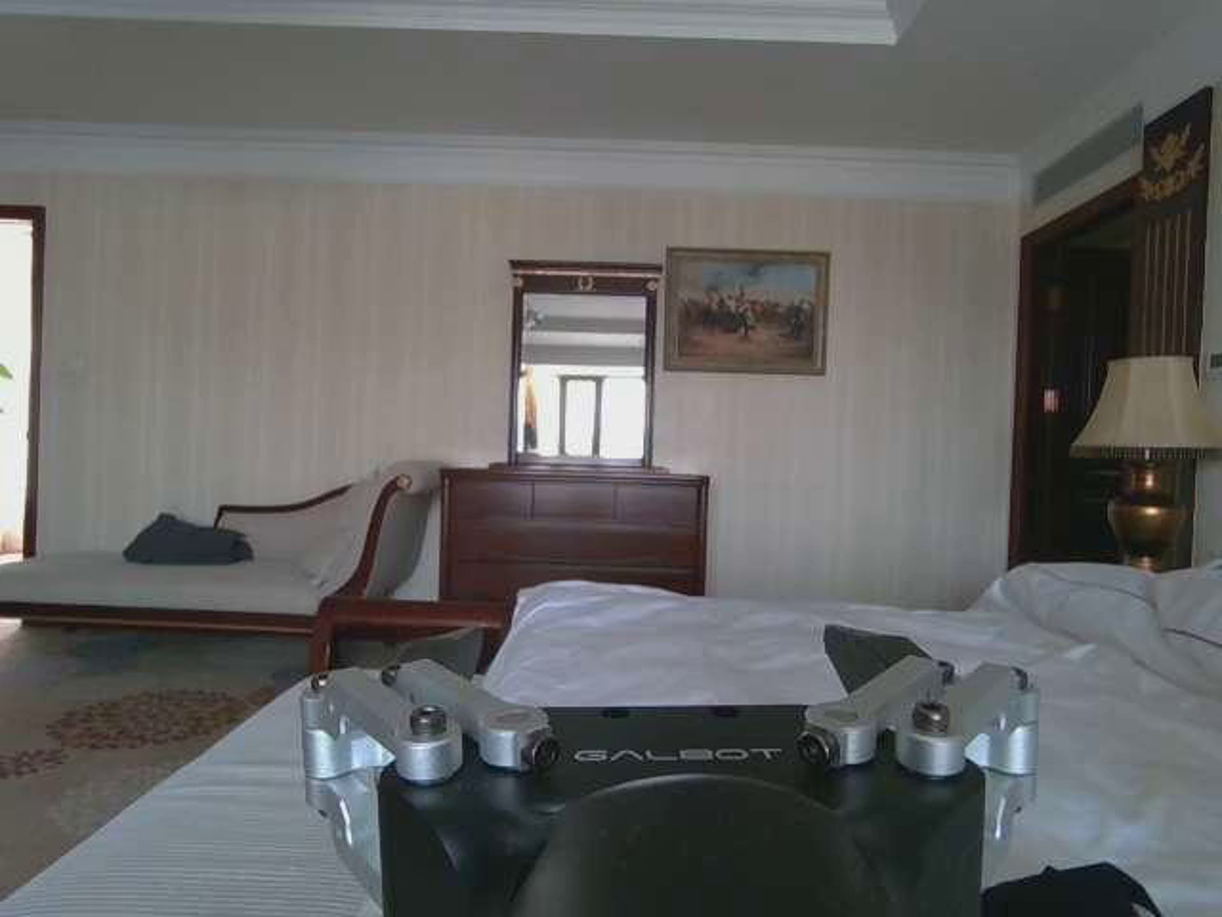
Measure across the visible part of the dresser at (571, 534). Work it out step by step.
Actual span ≈ 114.2 cm
Endpoints: (442, 533), (706, 537)
Span in pixels = √((706 − 442)² + (537 − 533)²) = 264 px
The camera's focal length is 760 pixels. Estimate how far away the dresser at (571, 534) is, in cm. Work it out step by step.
Depth = focal length × actual span ÷ span in pixels = 760 × 114.2 ÷ 264 = 328.8 cm
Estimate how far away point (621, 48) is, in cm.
285.2
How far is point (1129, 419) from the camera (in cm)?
239.1
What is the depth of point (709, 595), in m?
3.757
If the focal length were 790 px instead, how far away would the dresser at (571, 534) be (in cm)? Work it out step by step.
Depth = focal length × actual span ÷ span in pixels = 790 × 114.2 ÷ 264 = 341.7 cm
